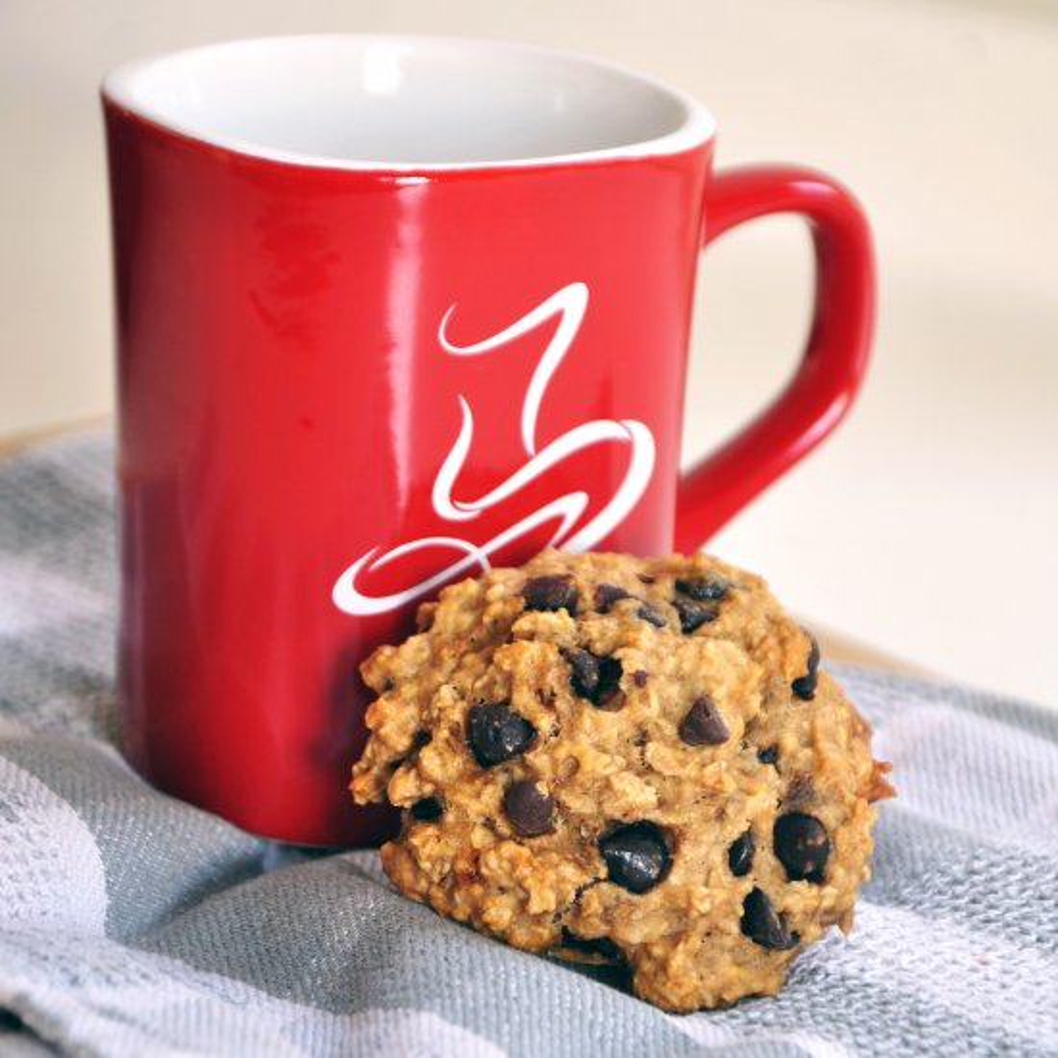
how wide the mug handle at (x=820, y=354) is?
3.0 centimeters

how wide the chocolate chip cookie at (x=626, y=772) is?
6.6 centimeters

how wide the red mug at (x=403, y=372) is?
9.5 centimeters

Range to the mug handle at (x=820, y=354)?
45.2 centimeters

